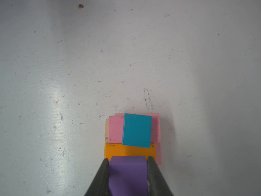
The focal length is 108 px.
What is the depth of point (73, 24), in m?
0.200
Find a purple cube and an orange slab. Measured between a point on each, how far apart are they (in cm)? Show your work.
Purple cube: pixel (127, 173), depth ≈ 7.8 cm
Orange slab: pixel (126, 150), depth ≈ 12.6 cm
Gap in the image plane ≈ 0.6 cm
Depth gap = 12.6 - 7.8 = 4.8 cm
Total distance = sqrt(gap in the image plane^2 + depth gap^2) = sqrt(0.6^2 + 4.8^2) = 4.8 cm
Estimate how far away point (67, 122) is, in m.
0.169
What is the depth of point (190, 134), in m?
0.167
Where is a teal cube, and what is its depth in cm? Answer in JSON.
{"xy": [136, 130], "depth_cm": 12.0}
